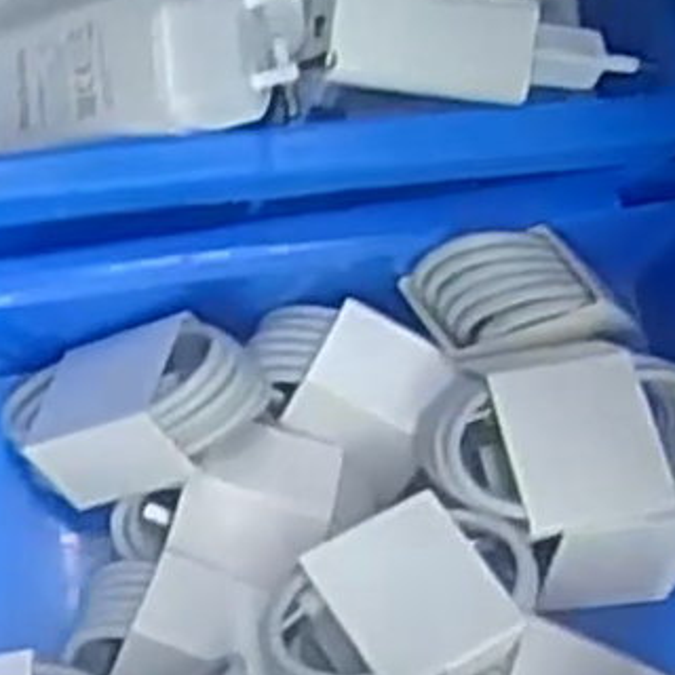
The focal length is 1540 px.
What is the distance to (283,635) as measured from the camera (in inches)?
13.28

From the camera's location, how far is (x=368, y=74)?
1.112 feet

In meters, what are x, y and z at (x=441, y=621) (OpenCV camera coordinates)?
(0.022, 0.061, 0.335)

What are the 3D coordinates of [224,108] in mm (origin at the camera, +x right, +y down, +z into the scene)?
(-25, -50, 333)

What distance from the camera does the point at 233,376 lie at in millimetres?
352

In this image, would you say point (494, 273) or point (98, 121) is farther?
point (494, 273)

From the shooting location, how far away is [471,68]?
1.131 feet

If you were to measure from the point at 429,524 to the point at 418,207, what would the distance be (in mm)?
74

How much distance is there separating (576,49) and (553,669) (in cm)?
13.9

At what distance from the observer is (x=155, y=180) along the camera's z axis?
0.334 meters

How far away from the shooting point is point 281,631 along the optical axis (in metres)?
0.338

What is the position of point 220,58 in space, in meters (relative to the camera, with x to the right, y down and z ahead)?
(-0.026, -0.061, 0.333)

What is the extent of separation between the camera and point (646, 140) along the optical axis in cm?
35.7

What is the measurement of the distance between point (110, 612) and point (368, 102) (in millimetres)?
131

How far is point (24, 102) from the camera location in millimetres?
347

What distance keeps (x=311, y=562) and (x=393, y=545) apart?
0.019 m

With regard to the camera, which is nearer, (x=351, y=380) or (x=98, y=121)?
(x=98, y=121)

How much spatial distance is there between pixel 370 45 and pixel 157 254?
0.225 feet

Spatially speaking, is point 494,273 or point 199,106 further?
point 494,273

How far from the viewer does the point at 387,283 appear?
15.15 inches
